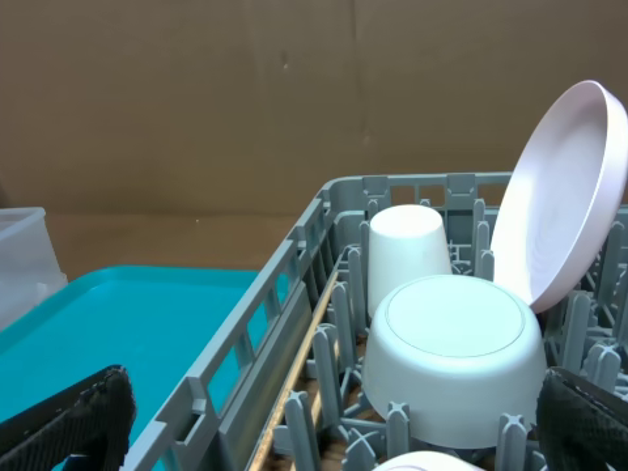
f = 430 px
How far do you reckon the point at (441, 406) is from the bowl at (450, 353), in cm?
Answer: 2.8cm.
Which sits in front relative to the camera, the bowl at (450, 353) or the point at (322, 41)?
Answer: The bowl at (450, 353).
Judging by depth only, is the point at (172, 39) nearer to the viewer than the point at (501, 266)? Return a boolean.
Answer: False
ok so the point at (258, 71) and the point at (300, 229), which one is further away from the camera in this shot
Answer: The point at (258, 71).
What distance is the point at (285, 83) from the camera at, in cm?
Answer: 59.9cm.
